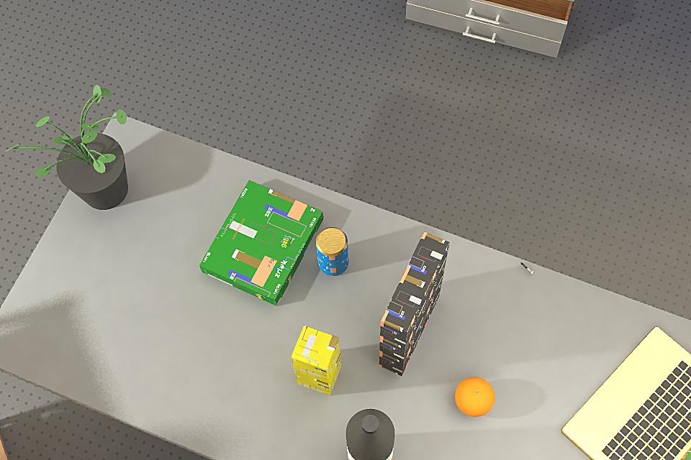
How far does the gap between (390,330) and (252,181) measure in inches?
22.16

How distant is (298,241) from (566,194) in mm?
1116

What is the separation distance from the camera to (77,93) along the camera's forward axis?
10.087ft

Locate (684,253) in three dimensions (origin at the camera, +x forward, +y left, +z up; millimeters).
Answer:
(2808, -987, -68)

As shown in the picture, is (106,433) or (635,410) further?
(106,433)

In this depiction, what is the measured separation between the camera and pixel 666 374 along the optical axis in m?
1.98

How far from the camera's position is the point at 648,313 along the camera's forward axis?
205.0 cm

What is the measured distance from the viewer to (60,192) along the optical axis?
293.4 cm

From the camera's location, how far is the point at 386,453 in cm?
172.2

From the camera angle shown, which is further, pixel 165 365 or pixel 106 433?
pixel 106 433

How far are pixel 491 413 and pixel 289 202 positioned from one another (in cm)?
62.7

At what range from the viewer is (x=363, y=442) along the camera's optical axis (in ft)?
5.54

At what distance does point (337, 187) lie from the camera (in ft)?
9.58

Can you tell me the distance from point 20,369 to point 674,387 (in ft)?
4.45

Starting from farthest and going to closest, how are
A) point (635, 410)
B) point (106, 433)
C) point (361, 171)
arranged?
point (361, 171), point (106, 433), point (635, 410)

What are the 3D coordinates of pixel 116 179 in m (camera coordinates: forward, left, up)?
(2.059, 0.489, 0.108)

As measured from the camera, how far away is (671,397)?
1962 mm
